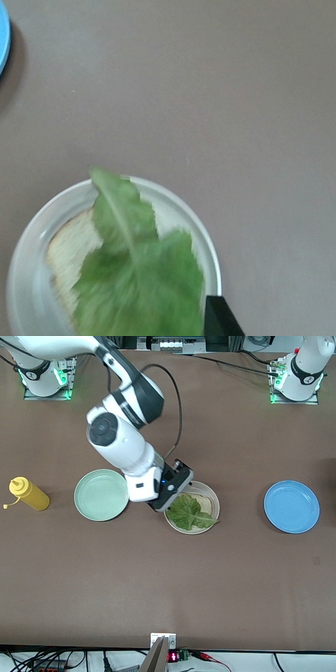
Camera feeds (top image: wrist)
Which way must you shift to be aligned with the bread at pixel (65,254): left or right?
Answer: left
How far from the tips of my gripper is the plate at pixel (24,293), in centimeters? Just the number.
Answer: 21.6
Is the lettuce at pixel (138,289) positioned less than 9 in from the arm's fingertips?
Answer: yes
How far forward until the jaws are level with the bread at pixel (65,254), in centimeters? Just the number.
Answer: 19.1
